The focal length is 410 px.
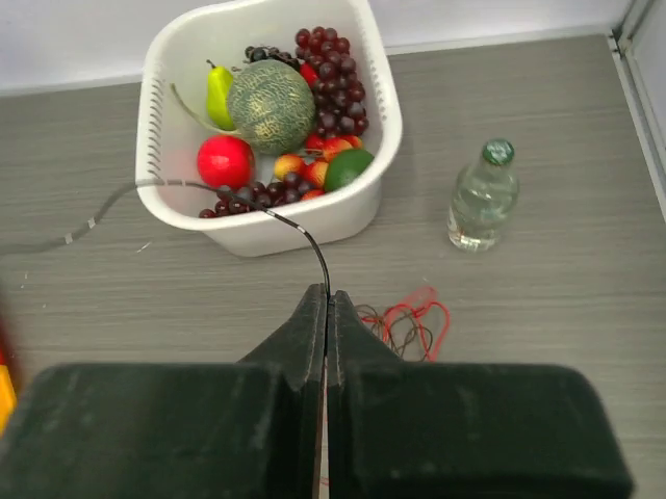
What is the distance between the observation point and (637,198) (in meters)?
0.492

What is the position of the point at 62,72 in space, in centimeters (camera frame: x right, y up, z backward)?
(-50.4, 32.8, -74.7)

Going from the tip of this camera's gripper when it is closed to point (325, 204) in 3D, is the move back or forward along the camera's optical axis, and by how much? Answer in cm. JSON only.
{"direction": "forward", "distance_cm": 24.2}

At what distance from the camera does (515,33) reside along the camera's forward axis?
632 mm

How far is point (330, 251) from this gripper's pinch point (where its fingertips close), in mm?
378

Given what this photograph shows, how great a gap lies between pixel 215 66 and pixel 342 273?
14.08 inches

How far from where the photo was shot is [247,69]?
20.17 inches

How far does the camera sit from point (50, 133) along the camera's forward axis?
27.68 inches

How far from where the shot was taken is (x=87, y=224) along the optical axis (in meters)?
0.609

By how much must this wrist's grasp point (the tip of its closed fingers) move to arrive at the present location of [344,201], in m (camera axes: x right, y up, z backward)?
(0.013, 0.066, -0.255)

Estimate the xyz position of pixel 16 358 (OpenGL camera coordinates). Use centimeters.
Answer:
(-42.5, -14.5, -53.7)

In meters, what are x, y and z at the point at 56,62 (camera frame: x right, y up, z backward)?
(-0.503, 0.337, -0.729)

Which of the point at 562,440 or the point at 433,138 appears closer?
the point at 562,440

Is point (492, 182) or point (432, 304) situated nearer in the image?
point (492, 182)

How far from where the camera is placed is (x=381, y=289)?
495mm

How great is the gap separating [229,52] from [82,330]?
436 millimetres

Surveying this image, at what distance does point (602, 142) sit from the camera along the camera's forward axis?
530 mm

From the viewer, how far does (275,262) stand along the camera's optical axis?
20.96 inches

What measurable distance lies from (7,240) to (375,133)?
22.86 inches

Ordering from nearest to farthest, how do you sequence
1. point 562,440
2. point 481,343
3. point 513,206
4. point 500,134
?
point 562,440
point 513,206
point 481,343
point 500,134

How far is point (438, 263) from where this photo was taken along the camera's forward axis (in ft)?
1.631

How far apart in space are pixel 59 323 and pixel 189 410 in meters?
0.636

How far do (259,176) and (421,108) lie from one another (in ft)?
0.848

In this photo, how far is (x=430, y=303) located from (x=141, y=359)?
36.5 cm

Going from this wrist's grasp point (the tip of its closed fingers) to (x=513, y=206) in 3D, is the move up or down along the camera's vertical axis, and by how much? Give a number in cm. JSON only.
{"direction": "up", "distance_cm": 6.1}

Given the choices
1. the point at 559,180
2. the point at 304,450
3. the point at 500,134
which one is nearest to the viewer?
the point at 304,450
